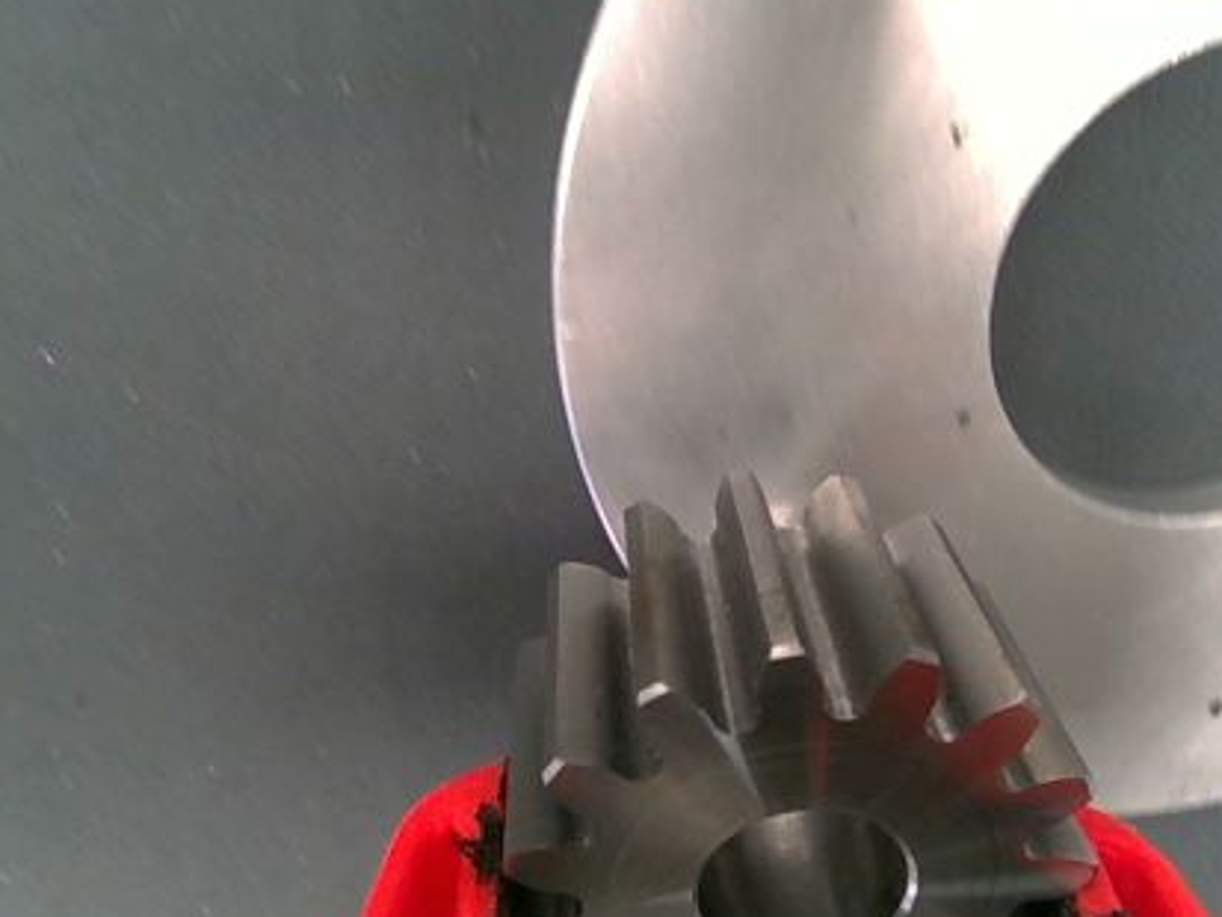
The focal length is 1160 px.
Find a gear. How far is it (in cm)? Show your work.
Position in the image: (794, 794)
Opposite edges: (508, 809), (1063, 738)
Size in pixels = sqrt((1063 - 508)^2 + (809 - 738)^2) = 560 px
True size ≈ 3.9 cm
Depth = focal length * true size / size in pixels = 1160 * 3.9 / 560 = 8.1 cm
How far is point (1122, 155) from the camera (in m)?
0.114
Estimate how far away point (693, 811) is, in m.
0.078
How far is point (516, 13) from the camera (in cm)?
10.6
